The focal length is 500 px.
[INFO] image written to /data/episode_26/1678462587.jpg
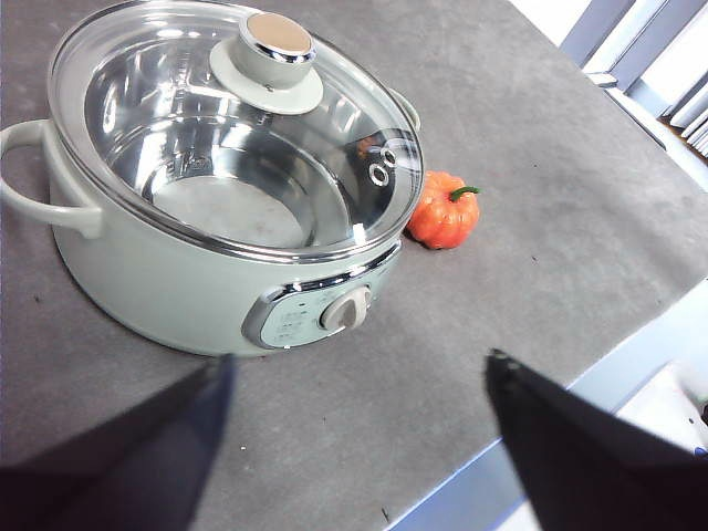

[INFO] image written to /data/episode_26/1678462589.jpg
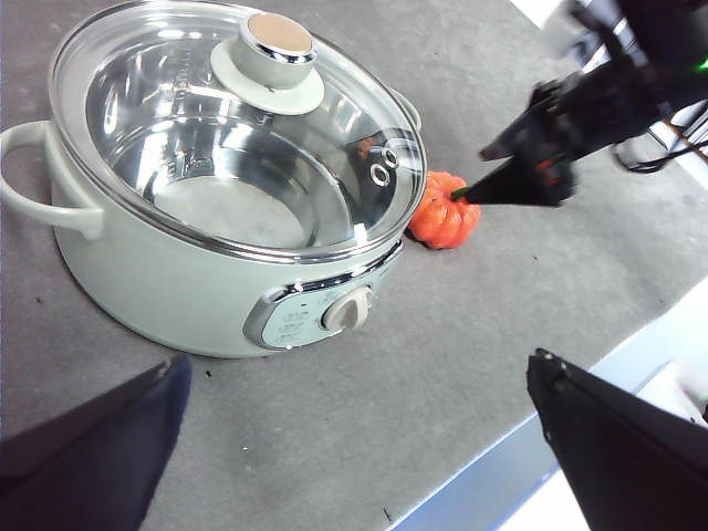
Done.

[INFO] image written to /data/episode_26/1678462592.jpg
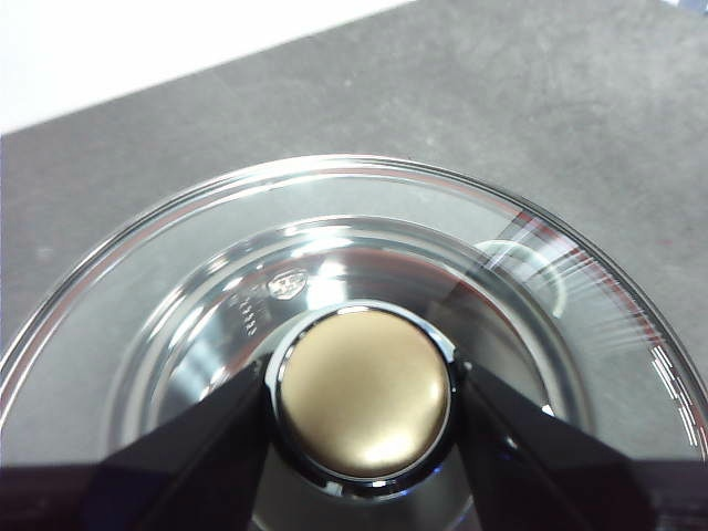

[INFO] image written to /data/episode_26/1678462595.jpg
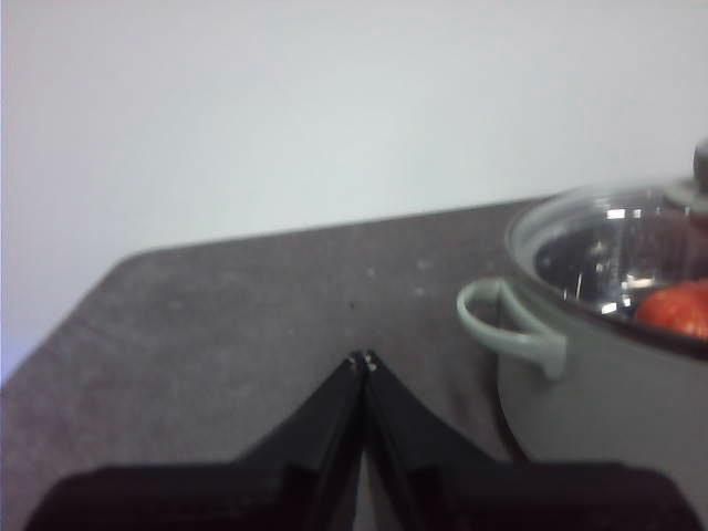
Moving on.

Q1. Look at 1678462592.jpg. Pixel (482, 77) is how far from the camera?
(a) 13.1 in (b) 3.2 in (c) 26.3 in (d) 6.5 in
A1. (c) 26.3 in

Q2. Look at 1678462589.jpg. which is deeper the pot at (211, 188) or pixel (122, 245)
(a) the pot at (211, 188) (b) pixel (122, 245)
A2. (a) the pot at (211, 188)

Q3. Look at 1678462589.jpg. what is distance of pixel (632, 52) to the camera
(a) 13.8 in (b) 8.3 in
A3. (a) 13.8 in

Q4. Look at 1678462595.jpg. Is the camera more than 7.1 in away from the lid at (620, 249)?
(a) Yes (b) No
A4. (a) Yes

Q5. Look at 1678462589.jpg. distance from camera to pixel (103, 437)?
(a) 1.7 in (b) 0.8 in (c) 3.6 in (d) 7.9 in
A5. (c) 3.6 in

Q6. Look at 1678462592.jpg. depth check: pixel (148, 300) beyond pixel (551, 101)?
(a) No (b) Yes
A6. (a) No

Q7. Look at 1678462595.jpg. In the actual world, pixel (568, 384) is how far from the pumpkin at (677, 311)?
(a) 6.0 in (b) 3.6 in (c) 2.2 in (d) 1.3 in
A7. (b) 3.6 in

